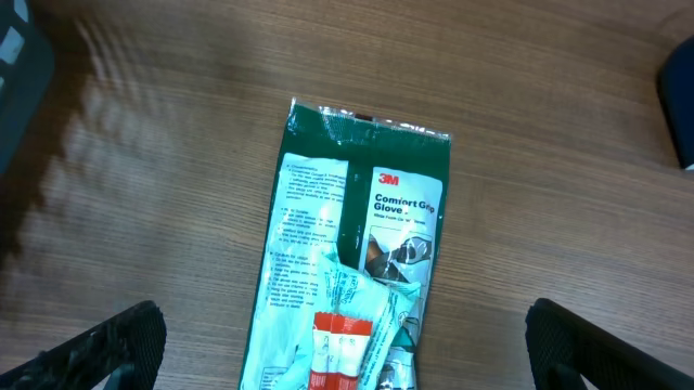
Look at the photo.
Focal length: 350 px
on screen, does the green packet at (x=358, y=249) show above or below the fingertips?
Above.
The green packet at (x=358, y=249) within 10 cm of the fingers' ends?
No.
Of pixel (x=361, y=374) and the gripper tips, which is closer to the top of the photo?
The gripper tips.
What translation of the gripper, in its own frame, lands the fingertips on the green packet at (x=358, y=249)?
Right: 0.5 cm, down: 8.0 cm and forward: 14.9 cm.
